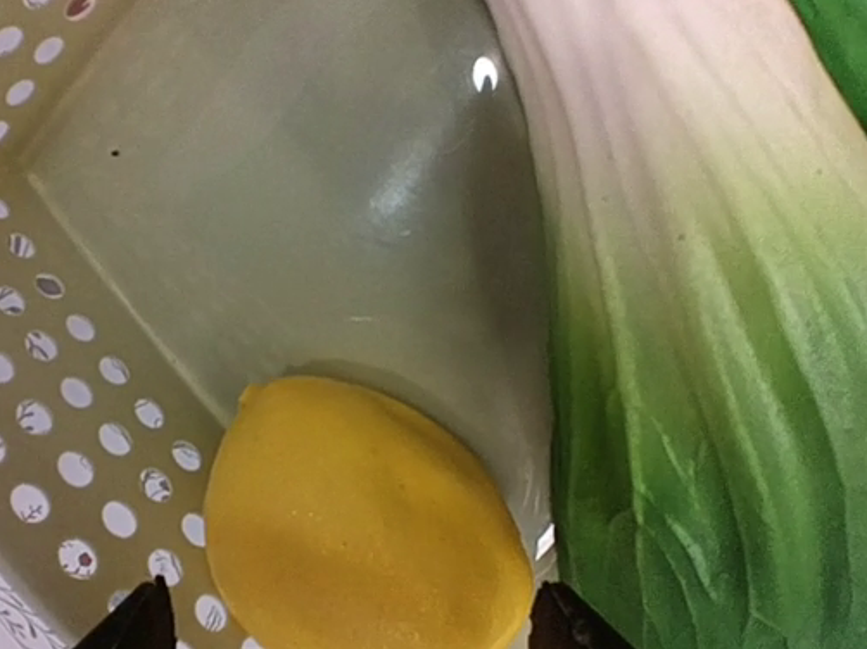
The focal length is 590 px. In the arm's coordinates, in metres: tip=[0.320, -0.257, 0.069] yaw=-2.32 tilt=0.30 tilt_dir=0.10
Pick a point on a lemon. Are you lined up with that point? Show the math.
Lemon: pixel (365, 541)
Where the gripper would land: (364, 579)
Gap right in the image ≈ 0.000 m
Gap up in the image ≈ 0.008 m
Image right, in the arm's axes = (cos(yaw), sin(yaw)) = (cos(-2.32), sin(-2.32)) = (-0.681, -0.732)
Image up, in the arm's axes = (-sin(yaw), cos(yaw)) = (0.732, -0.681)
Move = gap right × image right + gap up × image up = 0.000 × (-0.681, -0.732) + 0.008 × (0.732, -0.681) = (0.006, -0.005) m
New position = tip + move = (0.320, -0.257) + (0.006, -0.005) = (0.326, -0.262) m
Length of the move = √(0.006² + (-0.005)²) = 0.008 m
Lined up (within 0.02 m)? 0.008 < 0.02, so yes
